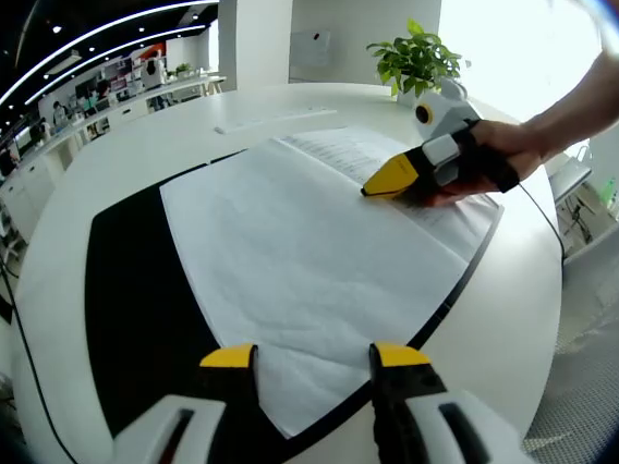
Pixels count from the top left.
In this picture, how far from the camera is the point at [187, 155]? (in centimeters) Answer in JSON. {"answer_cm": 31.9}
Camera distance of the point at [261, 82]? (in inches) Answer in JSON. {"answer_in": 94.3}
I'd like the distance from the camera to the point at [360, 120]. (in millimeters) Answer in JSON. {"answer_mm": 477}
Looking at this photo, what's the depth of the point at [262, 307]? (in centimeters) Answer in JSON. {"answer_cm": 14.0}
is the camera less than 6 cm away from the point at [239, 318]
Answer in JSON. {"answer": false}
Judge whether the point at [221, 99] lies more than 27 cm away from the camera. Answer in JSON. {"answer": true}
